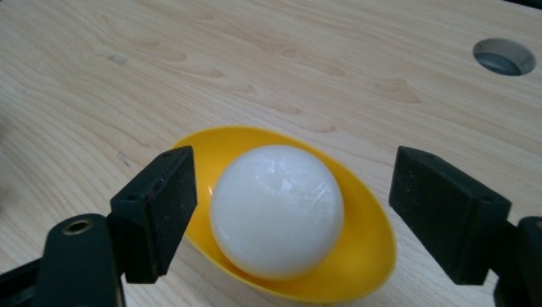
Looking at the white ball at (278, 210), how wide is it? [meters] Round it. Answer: Approximately 0.06 meters.
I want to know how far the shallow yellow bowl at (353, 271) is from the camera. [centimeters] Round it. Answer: That's 13 centimeters.
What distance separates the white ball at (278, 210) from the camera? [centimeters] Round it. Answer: Maybe 12 centimeters.
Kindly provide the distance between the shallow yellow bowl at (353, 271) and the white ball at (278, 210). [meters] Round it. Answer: About 0.05 meters apart.
